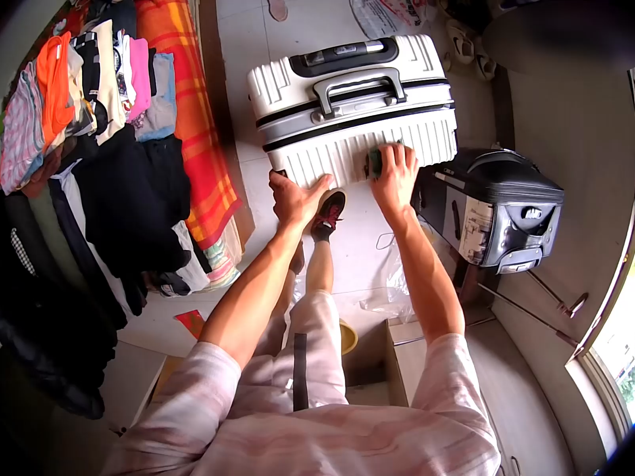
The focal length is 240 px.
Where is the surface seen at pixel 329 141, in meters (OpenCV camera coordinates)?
(0.023, -0.181, 0.431)

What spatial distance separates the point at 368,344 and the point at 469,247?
1.159 metres

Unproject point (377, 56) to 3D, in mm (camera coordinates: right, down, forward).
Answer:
(115, -346, 360)

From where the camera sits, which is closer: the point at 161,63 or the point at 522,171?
the point at 161,63

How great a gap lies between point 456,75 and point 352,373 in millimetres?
1985

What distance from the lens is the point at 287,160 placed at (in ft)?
1.477

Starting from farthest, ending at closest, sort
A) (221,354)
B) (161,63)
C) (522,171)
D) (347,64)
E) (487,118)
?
(487,118) → (522,171) → (161,63) → (347,64) → (221,354)

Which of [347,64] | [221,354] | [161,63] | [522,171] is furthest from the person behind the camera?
[522,171]

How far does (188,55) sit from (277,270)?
2.381 feet

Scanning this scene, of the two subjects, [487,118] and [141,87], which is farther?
[487,118]

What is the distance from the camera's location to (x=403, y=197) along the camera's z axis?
419 millimetres

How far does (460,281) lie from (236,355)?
1.420 metres

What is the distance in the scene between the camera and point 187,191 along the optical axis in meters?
0.602

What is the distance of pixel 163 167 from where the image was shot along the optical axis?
513mm

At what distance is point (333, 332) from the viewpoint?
0.688 meters

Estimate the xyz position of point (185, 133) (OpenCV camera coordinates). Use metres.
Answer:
(-0.378, -0.297, 0.577)

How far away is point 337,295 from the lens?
141.9 centimetres

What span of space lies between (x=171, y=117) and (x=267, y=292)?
1.806 feet

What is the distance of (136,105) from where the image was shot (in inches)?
15.41

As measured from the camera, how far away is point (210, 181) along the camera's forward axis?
698mm

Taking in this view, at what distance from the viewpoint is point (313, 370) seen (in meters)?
0.546

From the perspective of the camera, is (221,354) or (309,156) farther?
(309,156)

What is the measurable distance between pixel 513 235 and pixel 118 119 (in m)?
0.952
